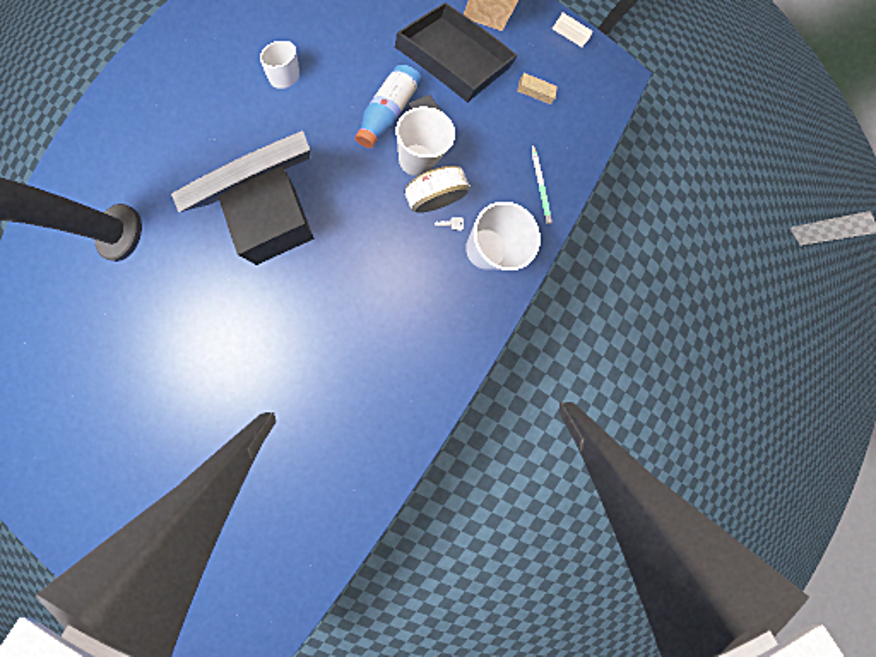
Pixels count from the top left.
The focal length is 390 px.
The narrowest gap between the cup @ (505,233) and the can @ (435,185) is 4 centimetres.
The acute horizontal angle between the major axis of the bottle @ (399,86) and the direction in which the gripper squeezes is 62 degrees.
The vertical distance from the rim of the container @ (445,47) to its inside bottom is 4 centimetres.
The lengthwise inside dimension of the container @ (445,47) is 15 centimetres.
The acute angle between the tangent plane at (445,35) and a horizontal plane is 1 degree.
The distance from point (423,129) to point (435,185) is 11 centimetres.
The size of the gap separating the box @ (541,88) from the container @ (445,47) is 3 centimetres.
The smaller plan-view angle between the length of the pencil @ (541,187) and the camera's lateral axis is 81 degrees.
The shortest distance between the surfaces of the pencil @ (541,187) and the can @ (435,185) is 13 centimetres.
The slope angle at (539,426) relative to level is 0 degrees.
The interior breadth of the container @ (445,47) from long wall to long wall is 11 centimetres.
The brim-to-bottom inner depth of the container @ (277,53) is 6 centimetres.
